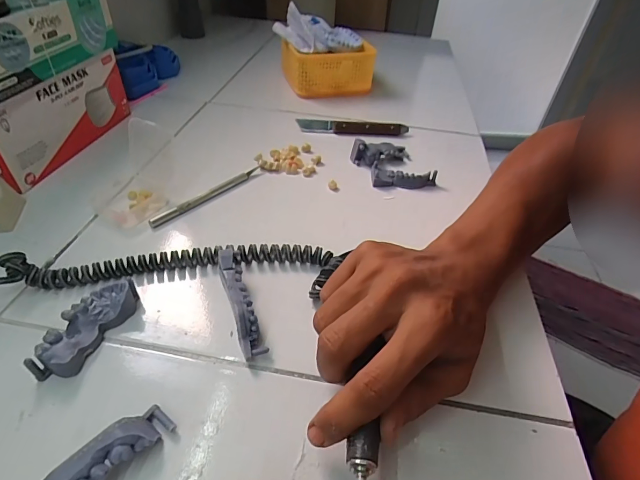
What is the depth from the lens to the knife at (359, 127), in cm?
52.2
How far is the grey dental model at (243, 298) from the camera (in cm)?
28.4
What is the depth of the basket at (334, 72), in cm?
61.3
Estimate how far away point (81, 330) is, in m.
0.254
